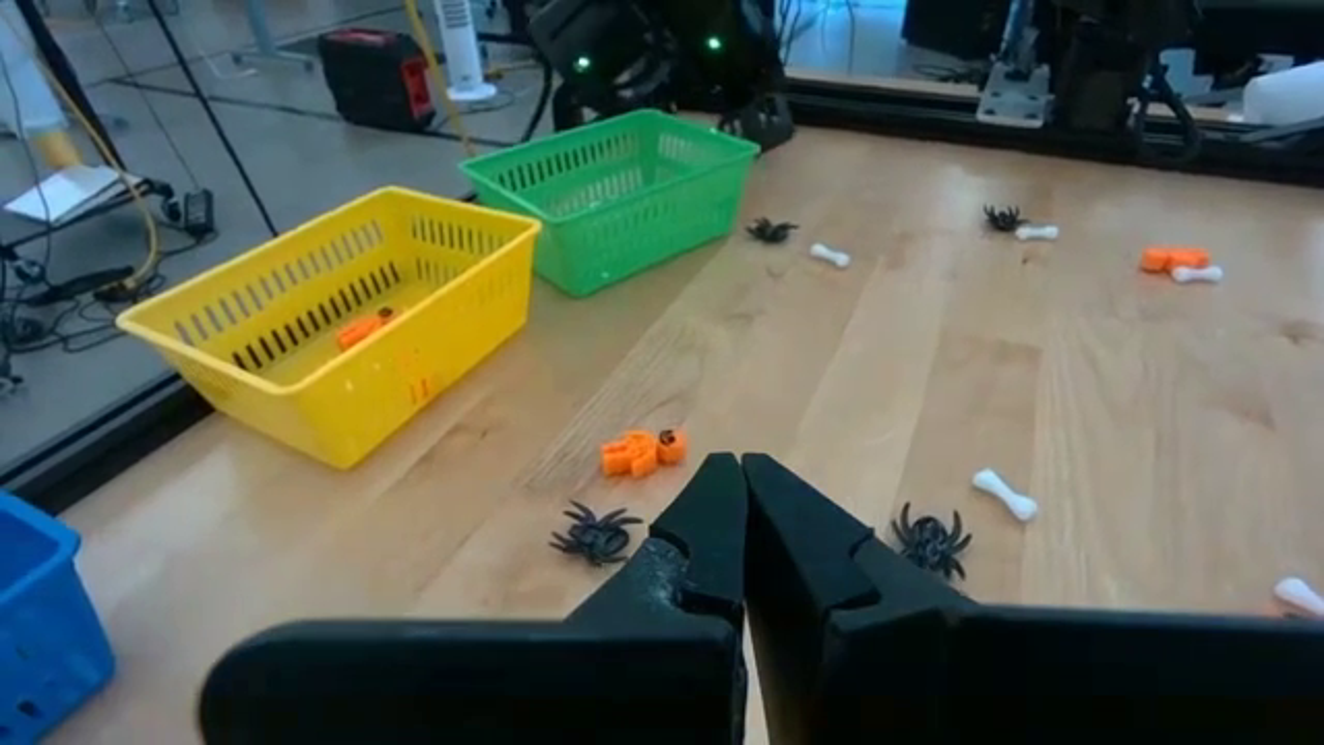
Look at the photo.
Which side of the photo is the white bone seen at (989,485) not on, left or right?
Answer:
left
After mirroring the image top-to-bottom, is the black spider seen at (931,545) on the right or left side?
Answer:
right
